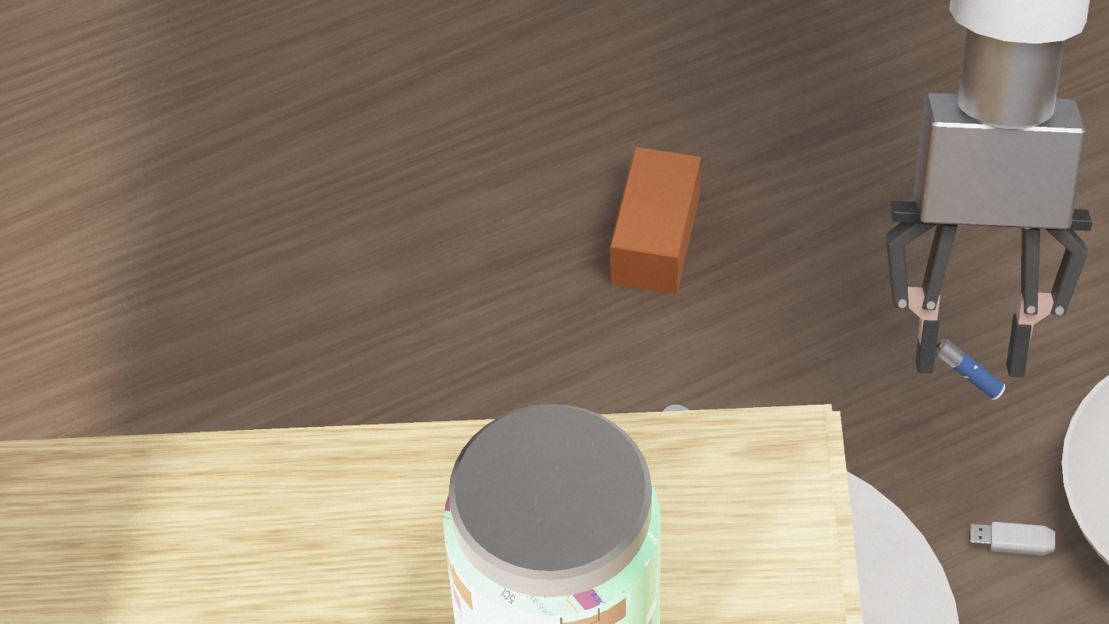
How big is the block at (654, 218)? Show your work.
True span ≈ 8.5 cm
Opposite edges: (639, 287), (670, 152)
Span in the image = sqrt((670 - 639)^2 + (287 - 152)^2) = 139 px
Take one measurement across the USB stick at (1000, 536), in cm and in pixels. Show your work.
True span ≈ 4.7 cm
Opposite edges: (970, 534), (1054, 541)
Span in the image = sqrt((1054 - 970)^2 + (541 - 534)^2) = 84 px
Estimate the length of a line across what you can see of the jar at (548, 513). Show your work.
True span ≈ 6.9 cm
Opposite edges: (444, 513), (659, 513)
Span in the image = 659 - 444 = 215 px
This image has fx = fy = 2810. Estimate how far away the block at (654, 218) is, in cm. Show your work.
Distance from the camera = focal length * true span / span in the image = 2810 * 8.5 / 139 = 171.8 cm
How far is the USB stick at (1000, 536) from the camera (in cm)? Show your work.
Distance from the camera = focal length * true span / span in the image = 2810 * 4.7 / 84 = 157.2 cm
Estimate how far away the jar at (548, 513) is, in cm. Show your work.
Distance from the camera = focal length * true span / span in the image = 2810 * 6.9 / 215 = 90.2 cm
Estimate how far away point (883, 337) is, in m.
1.682
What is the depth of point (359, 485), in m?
1.023
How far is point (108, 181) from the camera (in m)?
1.763
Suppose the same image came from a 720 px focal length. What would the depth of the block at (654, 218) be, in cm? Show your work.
Distance from the camera = focal length * true span / span in the image = 720 * 8.5 / 139 = 44.0 cm
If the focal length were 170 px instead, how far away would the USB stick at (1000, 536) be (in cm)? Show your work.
Distance from the camera = focal length * true span / span in the image = 170 * 4.7 / 84 = 9.5 cm
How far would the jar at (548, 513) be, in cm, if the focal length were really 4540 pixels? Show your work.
Distance from the camera = focal length * true span / span in the image = 4540 * 6.9 / 215 = 145.7 cm
